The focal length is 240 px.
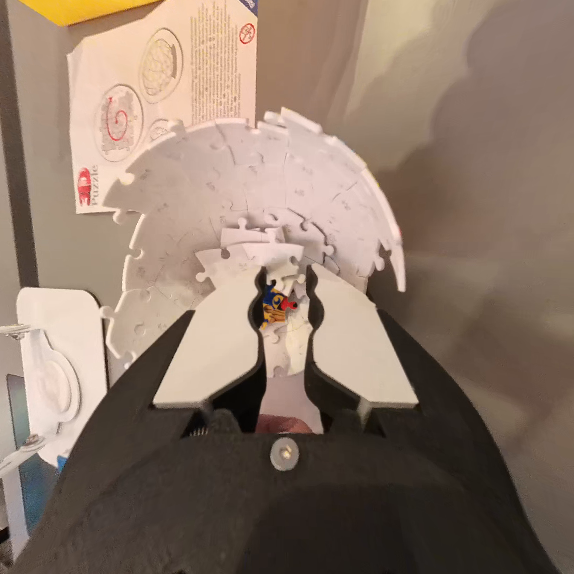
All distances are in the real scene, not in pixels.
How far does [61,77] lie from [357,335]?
36.9 centimetres

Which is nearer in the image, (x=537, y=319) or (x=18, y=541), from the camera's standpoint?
(x=537, y=319)

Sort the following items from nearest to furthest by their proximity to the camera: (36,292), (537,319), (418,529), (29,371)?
1. (418,529)
2. (537,319)
3. (36,292)
4. (29,371)

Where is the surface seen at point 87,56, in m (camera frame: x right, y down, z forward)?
(-0.183, -0.211, 0.220)

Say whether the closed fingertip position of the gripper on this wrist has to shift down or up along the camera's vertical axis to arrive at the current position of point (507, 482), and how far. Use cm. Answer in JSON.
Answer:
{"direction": "down", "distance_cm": 4.9}

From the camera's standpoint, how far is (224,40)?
16.8 cm

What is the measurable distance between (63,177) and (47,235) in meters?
0.072

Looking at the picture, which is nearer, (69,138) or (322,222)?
(322,222)

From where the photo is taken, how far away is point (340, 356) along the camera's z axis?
0.243ft

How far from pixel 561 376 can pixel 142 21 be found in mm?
364

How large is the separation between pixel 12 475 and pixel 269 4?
658mm

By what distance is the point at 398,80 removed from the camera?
5.15 inches

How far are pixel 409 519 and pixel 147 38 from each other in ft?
1.025

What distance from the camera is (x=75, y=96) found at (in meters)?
0.233

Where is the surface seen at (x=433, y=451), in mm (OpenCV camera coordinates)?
(32, 36, 53)

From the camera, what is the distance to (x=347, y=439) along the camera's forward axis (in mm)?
51

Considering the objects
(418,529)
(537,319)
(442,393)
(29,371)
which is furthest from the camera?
(29,371)

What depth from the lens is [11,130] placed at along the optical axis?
0.283 m

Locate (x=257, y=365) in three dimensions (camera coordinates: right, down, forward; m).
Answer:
(-0.009, 0.023, 0.072)

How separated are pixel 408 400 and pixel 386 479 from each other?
0.023 m

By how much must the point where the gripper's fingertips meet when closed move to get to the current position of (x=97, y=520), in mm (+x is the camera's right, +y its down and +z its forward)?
(-32, 50, -102)

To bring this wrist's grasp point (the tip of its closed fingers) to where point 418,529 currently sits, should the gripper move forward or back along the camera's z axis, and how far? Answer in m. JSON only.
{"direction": "back", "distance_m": 0.103}

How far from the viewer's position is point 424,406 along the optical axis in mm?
61

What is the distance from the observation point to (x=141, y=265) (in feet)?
0.399

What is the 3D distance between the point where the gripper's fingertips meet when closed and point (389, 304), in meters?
0.064

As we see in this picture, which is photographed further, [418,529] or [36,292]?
[36,292]

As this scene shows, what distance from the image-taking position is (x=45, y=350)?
0.282m
